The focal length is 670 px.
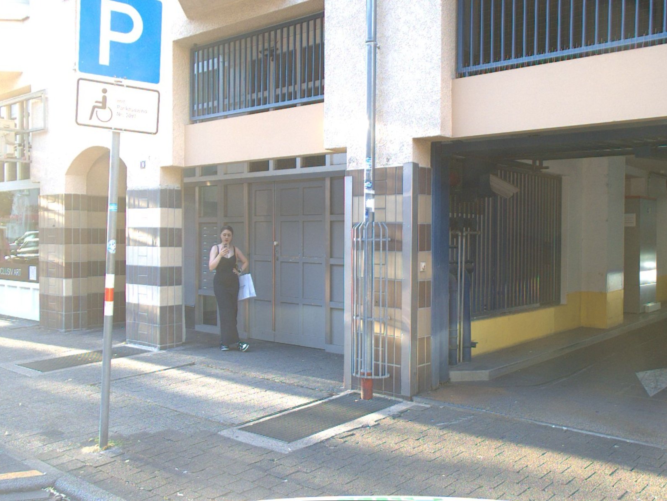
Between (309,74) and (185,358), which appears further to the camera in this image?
(185,358)

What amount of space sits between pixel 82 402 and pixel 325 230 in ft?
12.1

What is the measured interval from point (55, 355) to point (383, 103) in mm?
5363

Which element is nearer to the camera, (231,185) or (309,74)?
(309,74)

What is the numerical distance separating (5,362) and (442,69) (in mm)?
6268

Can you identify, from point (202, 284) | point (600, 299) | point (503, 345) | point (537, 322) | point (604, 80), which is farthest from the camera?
point (202, 284)

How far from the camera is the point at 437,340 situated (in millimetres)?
6359

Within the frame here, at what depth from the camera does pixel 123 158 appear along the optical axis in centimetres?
931

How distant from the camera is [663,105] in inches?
191

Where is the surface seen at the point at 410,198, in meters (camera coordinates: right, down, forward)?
(0.70, -0.45, 6.11)

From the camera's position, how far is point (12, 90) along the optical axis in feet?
38.0

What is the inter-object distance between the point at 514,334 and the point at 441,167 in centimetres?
284

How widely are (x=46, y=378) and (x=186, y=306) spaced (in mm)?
3656

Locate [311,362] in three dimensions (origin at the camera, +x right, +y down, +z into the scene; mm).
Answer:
(-259, 1243, 7858)

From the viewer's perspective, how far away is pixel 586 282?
9862 millimetres

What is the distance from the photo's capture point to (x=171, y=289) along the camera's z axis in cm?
896

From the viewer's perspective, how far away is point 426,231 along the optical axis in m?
6.27

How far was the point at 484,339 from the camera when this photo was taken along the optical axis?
7.70 meters

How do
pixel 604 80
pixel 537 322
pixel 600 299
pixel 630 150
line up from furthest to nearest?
1. pixel 600 299
2. pixel 537 322
3. pixel 630 150
4. pixel 604 80

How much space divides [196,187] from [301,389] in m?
4.58

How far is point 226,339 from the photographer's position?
28.6 feet

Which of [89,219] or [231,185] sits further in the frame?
[89,219]

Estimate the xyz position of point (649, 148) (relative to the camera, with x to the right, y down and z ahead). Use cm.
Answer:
(287, -88, 603)
